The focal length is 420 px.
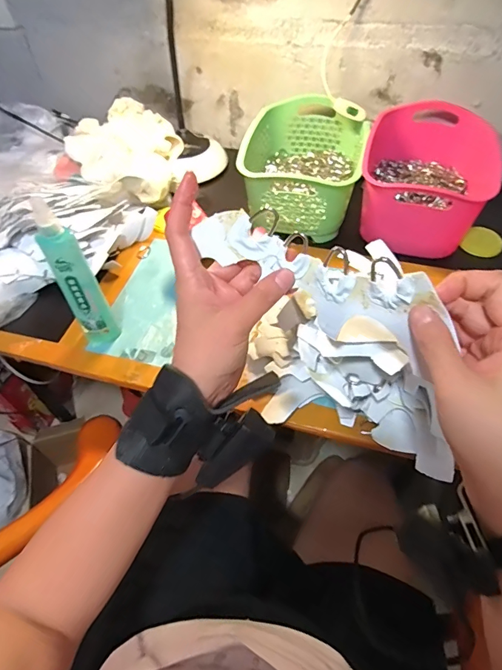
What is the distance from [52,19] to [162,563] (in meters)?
0.973

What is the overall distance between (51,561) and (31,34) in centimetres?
98.3

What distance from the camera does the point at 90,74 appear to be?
870 millimetres

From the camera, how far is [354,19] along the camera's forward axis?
654mm

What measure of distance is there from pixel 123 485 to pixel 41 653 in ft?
0.386

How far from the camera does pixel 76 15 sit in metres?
0.774

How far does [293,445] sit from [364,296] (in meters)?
1.034

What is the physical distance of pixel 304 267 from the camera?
11.68 inches

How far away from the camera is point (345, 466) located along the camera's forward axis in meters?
0.736

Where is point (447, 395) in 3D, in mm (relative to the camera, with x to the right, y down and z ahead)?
(113, 35, 238)

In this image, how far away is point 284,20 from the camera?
2.253ft

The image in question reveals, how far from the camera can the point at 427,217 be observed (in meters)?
0.602

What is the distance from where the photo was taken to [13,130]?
0.856 m

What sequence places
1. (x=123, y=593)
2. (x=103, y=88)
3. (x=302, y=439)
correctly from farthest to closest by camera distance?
(x=302, y=439), (x=103, y=88), (x=123, y=593)

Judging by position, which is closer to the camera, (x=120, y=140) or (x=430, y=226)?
(x=430, y=226)

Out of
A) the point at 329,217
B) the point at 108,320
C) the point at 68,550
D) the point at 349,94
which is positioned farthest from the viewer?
the point at 349,94

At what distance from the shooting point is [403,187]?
584 mm

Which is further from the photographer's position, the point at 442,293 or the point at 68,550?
the point at 68,550

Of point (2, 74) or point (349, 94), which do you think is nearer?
point (349, 94)

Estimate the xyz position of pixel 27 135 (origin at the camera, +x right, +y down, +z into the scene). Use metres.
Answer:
(-0.469, -0.420, 0.872)

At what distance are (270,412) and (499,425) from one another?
31.4 cm

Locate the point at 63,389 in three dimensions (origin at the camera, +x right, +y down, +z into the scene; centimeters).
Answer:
(-64.6, 18.7, 143.4)

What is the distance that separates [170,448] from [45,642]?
0.506 feet
